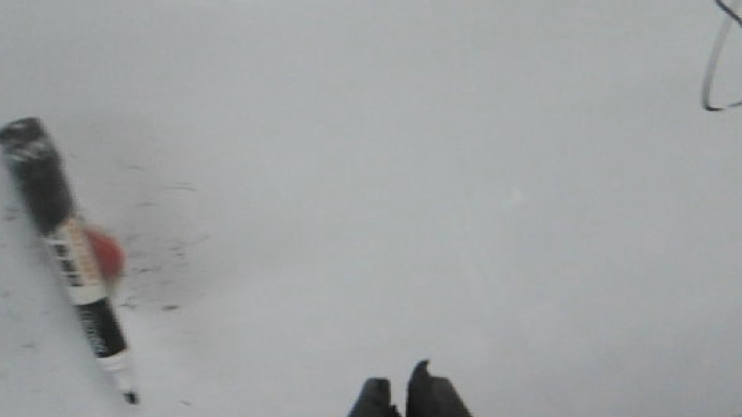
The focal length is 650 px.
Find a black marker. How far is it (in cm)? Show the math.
Pixel: (28, 146)
Edge pixels: (15, 122), (132, 373)
Apparent size = sqrt((132 - 15)^2 + (373 - 122)^2) = 277 px
True size ≈ 12.4 cm
Distance = focal length * true size / apparent size = 650 * 12.4 / 277 = 29.1 cm
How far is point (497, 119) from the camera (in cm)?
35.7
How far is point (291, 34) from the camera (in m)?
0.311
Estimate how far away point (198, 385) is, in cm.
35.8
